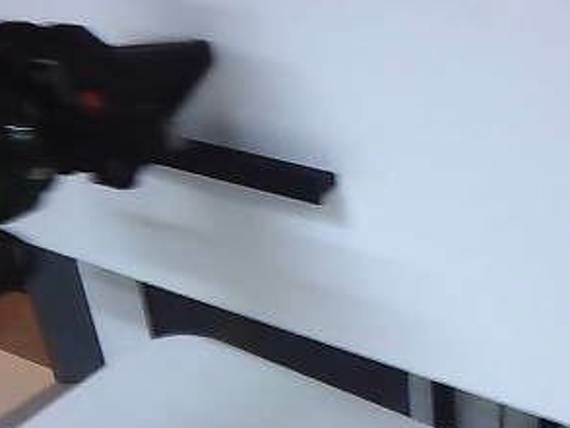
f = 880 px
Operator: Kindly provide the distance between the point at (177, 392) and the point at (266, 49). (in m) Leave out the unit.
Robot: 0.286
Operator: What's the range from the camera to the point at (177, 392), in m? Leave out the unit.
Robot: 0.604
Operator: Does the point at (514, 91) appear closer to the camera than the point at (125, 361) in this picture?
Robot: Yes.
Operator: Is the point at (128, 208) further back in the scene than the point at (70, 78)?
Robot: Yes.
